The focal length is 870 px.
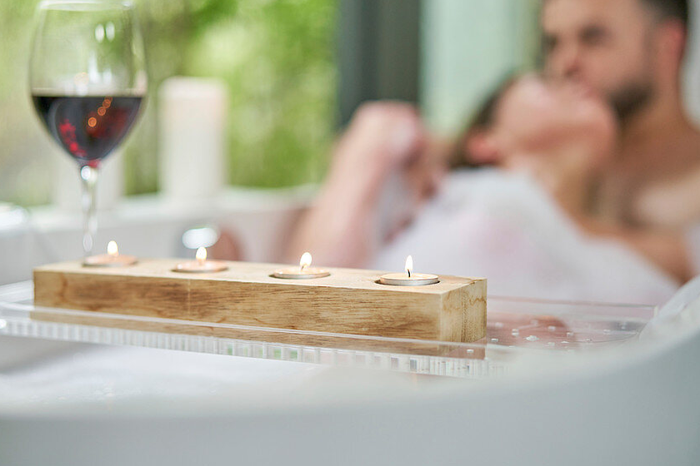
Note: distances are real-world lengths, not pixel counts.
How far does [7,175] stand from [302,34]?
36.4 inches

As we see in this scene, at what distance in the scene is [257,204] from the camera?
160 cm

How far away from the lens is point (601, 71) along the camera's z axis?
1.53m

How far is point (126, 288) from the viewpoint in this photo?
1.82 ft

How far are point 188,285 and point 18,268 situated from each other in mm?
289

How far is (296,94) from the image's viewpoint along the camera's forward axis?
210cm

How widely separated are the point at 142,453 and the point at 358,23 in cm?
169

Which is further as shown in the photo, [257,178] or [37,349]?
[257,178]

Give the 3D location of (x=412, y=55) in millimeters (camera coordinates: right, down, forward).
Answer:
(133, -380, 1859)

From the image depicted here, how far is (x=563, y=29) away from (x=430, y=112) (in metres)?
0.33

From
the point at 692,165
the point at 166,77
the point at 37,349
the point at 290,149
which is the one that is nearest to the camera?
the point at 37,349

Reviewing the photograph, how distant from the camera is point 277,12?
80.9 inches

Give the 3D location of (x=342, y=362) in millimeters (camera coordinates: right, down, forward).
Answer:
(-4, 66, 449)

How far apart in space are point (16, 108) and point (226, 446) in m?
1.22

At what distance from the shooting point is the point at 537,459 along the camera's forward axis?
338mm

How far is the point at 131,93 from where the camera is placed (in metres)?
0.66

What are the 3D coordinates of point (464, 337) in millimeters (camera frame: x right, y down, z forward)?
(63, 57, 484)

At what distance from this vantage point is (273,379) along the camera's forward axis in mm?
538

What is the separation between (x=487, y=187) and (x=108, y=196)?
67 centimetres

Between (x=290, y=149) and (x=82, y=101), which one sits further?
(x=290, y=149)

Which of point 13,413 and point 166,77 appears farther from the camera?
point 166,77

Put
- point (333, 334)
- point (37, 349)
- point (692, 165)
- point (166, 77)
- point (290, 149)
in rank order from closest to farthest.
point (333, 334) < point (37, 349) < point (692, 165) < point (166, 77) < point (290, 149)

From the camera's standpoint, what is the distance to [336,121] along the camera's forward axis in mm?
1956
